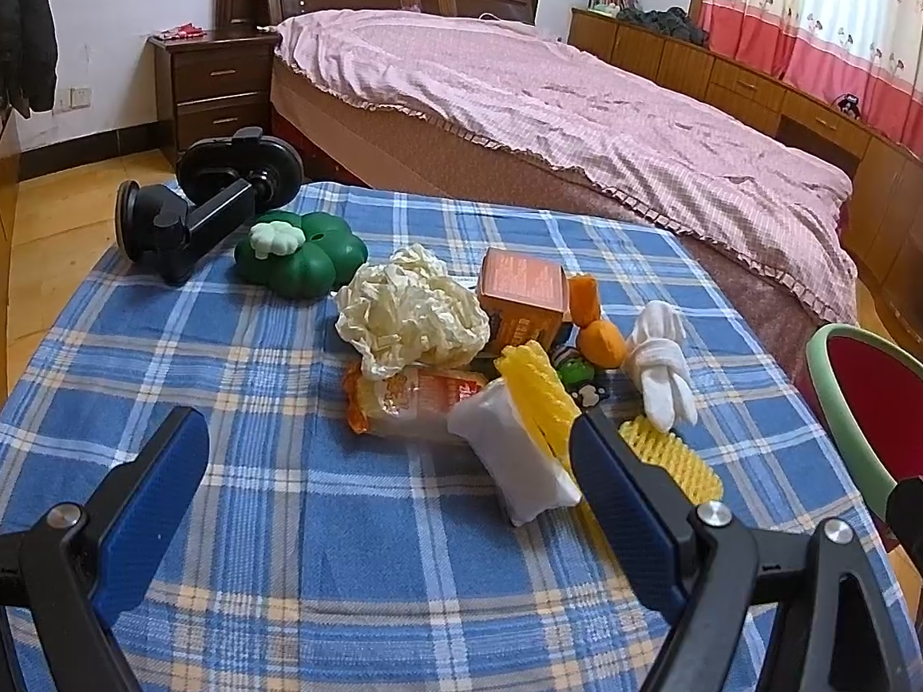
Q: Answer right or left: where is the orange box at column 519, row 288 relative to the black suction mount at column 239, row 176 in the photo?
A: right
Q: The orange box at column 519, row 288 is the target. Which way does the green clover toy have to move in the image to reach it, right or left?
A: right
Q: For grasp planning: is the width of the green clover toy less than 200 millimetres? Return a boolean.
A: True
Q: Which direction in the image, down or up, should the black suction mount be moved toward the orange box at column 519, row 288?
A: down
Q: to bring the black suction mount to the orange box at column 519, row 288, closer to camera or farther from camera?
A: closer
